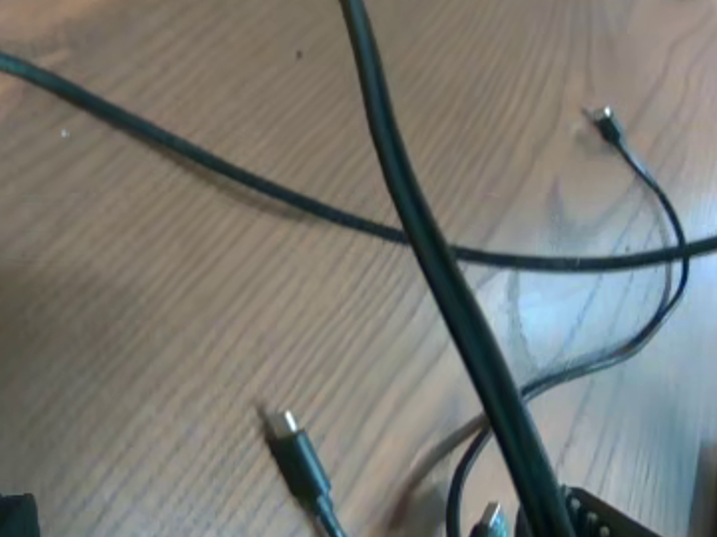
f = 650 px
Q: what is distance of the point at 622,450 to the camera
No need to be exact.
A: 33 centimeters from the camera.
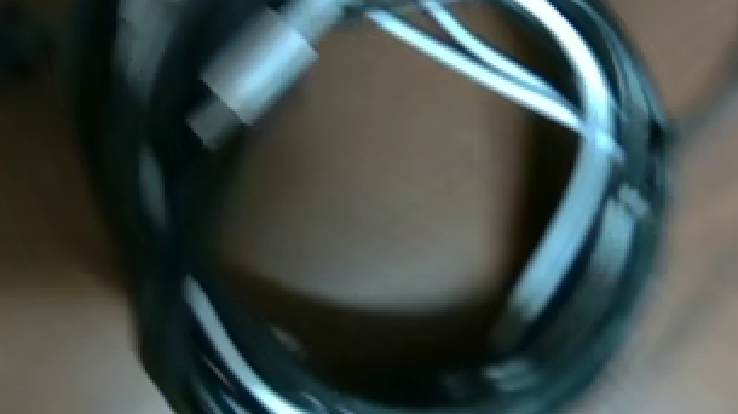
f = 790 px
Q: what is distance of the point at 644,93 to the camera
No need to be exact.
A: 18 centimeters from the camera.
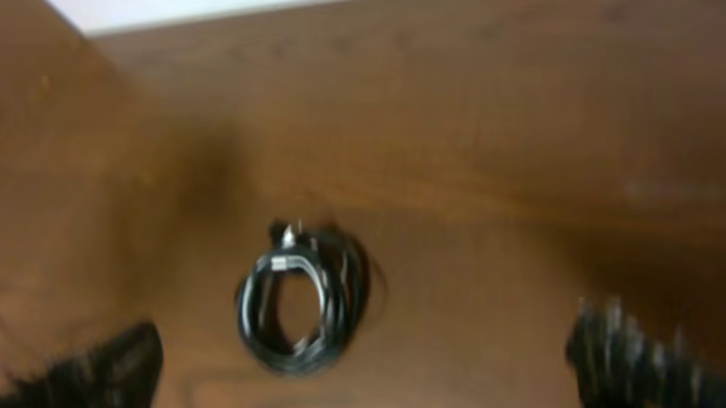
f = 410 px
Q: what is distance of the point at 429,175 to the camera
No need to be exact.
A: 41 centimeters from the camera.
